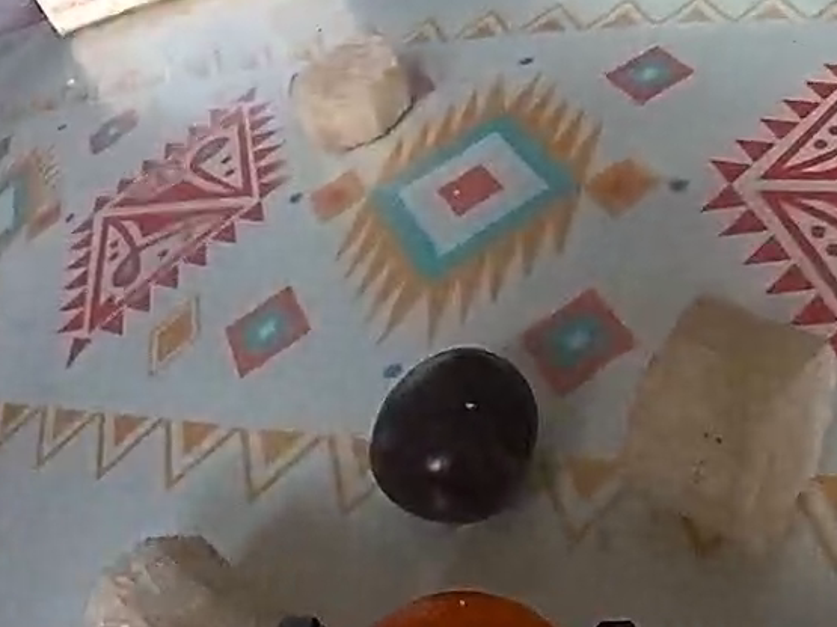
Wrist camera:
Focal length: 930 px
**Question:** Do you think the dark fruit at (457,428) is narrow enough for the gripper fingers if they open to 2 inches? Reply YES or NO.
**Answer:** YES

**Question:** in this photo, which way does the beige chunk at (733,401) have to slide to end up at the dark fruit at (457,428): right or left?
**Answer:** left

